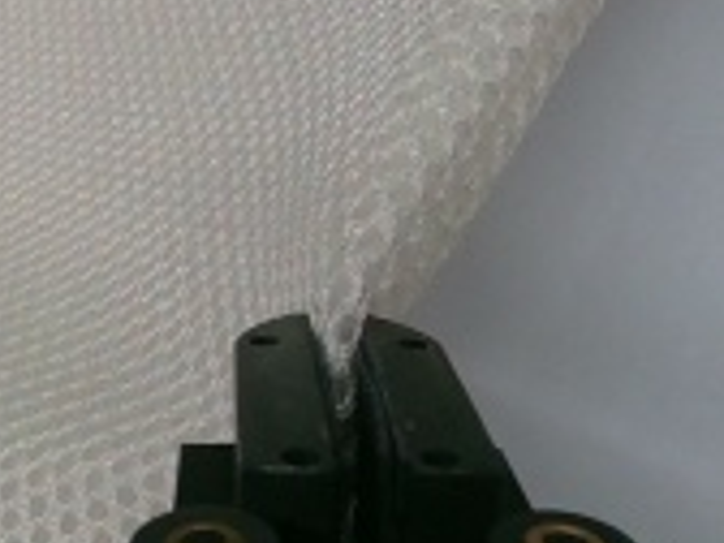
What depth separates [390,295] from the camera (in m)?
0.12

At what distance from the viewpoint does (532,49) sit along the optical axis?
13.4 centimetres

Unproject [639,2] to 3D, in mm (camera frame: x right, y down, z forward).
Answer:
(52, -51, 192)

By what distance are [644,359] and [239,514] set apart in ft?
0.31

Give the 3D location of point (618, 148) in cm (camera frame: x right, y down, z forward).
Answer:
(4.4, -2.1, 17.4)

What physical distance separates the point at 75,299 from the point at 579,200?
9.0 cm

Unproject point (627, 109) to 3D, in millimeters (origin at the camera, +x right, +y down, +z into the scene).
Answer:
(47, -28, 179)

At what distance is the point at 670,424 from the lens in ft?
0.48

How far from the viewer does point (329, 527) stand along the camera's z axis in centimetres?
7.9

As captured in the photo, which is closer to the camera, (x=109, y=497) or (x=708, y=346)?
(x=109, y=497)

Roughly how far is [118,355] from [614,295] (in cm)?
8.3

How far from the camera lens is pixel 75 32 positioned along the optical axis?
0.19 meters

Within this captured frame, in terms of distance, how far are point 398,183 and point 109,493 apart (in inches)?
2.24

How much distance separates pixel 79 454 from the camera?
0.432 feet

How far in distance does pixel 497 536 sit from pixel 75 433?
0.09m

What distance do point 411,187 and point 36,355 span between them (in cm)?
7.5

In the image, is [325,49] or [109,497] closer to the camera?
[109,497]

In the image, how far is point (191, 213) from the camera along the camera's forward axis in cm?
16.9

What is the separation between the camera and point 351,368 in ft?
0.34

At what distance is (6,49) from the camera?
0.19 metres
